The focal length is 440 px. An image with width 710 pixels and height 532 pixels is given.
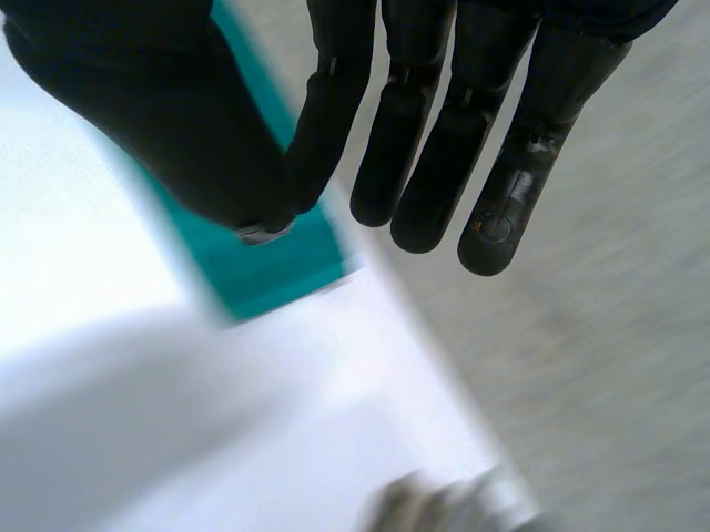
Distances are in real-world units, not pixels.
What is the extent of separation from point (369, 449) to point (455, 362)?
10.06 inches

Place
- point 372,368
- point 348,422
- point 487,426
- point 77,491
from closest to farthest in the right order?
point 77,491, point 348,422, point 372,368, point 487,426

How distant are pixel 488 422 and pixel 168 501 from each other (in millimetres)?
462

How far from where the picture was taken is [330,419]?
0.354m

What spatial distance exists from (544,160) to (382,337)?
0.406 meters

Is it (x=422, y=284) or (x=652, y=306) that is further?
(x=422, y=284)

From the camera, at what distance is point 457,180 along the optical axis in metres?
0.128

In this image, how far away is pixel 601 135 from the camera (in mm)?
492

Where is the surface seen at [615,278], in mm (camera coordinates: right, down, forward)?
(304, 19, 500)

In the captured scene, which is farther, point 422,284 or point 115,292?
point 422,284

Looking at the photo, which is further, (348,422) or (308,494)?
(348,422)

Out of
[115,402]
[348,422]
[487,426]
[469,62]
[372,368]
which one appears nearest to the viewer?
[469,62]

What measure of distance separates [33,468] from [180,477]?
0.230 ft

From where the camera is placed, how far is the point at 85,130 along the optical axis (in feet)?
1.045

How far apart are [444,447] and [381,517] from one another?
185 millimetres

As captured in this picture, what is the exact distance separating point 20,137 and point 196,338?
0.551 ft

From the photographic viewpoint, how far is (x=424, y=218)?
129 mm

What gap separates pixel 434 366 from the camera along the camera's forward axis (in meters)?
0.581

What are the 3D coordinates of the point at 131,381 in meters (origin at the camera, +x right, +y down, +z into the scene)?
(-0.122, 0.067, 0.242)

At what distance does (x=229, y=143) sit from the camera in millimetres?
73

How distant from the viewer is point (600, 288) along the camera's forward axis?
0.507m

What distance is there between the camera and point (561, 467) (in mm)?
545

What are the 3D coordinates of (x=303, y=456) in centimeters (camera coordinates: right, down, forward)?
(-3.4, 13.8, 31.0)
